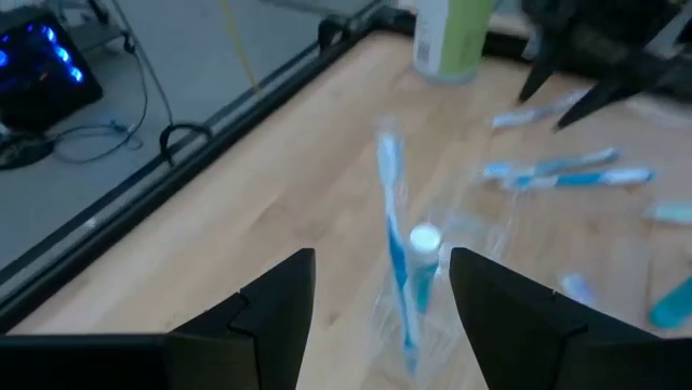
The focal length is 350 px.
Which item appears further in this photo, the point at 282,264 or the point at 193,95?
the point at 193,95

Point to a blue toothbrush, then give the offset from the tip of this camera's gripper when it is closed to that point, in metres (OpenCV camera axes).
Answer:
(398, 261), offset (0.027, 0.028, 0.150)

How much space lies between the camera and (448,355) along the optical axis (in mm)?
295

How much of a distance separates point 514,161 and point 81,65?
2.48 metres

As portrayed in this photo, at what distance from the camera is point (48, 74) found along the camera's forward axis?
6.243 ft

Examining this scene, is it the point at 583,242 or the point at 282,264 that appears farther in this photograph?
the point at 583,242

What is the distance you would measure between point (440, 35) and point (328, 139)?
8.87 inches

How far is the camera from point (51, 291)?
0.35 meters

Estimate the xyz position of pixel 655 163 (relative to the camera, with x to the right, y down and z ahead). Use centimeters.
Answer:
(37.8, -4.3, 42.6)

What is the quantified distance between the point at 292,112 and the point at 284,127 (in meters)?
0.04

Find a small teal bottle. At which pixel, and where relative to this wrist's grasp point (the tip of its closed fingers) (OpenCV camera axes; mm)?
[422,260], offset (44, 27, 150)

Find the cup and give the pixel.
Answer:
(416, 315)

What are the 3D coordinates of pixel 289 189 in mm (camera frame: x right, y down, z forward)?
(-73, -11, 427)

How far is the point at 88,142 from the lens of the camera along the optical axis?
1858 millimetres

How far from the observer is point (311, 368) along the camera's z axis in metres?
0.29

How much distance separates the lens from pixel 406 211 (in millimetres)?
396

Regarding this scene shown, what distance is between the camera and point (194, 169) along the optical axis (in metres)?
0.44

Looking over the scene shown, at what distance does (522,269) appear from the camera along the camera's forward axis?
343mm

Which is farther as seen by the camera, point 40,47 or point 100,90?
point 100,90

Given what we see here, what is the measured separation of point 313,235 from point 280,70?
208.0cm
